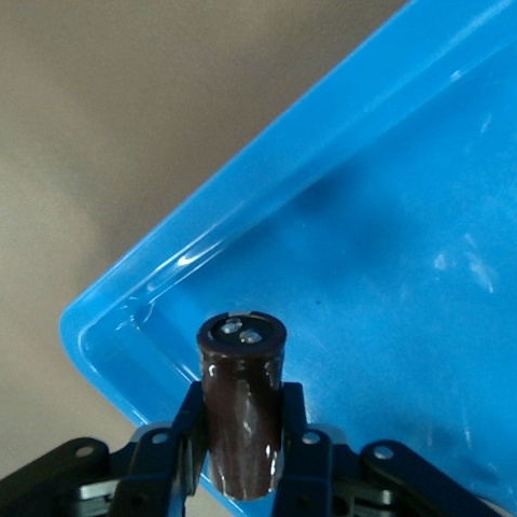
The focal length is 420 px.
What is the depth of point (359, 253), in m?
0.154
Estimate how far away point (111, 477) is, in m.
0.108
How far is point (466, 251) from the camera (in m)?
0.140
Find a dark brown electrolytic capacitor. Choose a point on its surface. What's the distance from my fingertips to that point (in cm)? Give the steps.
Where the fingertips would meet: at (245, 420), depth ~ 16.4 cm
Dark brown electrolytic capacitor: at (240, 344), depth ~ 13.1 cm
Ahead = object depth - fingertip depth = 13.1 - 16.4 = -3.3 cm
Right of the fingertips ~ 0.1 cm
Down from the fingertips ~ -3.7 cm
Straight-line distance = sqrt(ahead**2 + right**2 + down**2) = sqrt((-3.3)**2 + 0.1**2 + (-3.7)**2) = 5.0 cm
